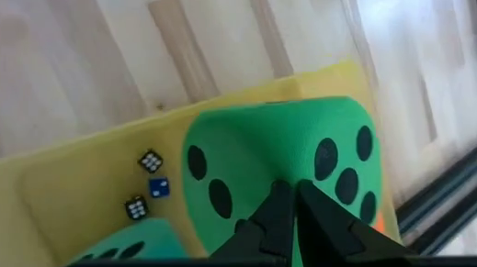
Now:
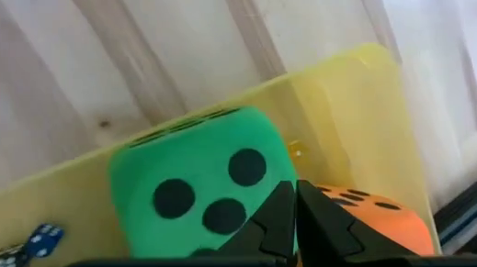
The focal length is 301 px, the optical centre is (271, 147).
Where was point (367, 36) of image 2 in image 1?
[354, 60]
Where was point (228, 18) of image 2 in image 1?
[257, 35]
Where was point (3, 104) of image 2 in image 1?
[86, 79]
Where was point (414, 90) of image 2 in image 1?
[386, 105]
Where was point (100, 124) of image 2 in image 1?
[156, 103]
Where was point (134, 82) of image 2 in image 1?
[185, 74]
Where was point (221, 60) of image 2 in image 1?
[249, 65]
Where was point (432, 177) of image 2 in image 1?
[398, 175]
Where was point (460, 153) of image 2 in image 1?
[418, 158]
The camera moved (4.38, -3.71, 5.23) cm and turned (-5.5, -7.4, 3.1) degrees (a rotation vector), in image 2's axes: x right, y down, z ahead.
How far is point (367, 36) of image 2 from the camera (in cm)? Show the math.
Same point in image 1: (354, 60)
Lens distortion: small
With the camera's turn undone = (354, 60) rotated by (5.5, 7.4, -3.1) degrees = (395, 17)
Shift in x = 395 − 367 = 28 px
Pixels from centre = 395 − 271 = 124 px
Depth = (focal length × move right − pixels from centre × move ahead) ÷ shift = (301 × 4.38 − 124 × 5.23) ÷ 28 = (1318.38 − 648.52) ÷ 28 = 669.86 ÷ 28 = 23.9 cm
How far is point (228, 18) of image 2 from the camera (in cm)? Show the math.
Same point in image 1: (257, 35)
Lens distortion: small
With the camera's turn undone = (257, 35) rotated by (5.5, 7.4, -3.1) degrees = (289, 1)
Shift in x = 289 − 228 = 61 px
Pixels from centre = 289 − 271 = 18 px
Depth = (focal length × move right − pixels from centre × move ahead) ÷ shift = (301 × 4.38 − 18 × 5.23) ÷ 61 = (1318.38 − 94.14) ÷ 61 = 1224.24 ÷ 61 = 20.1 cm
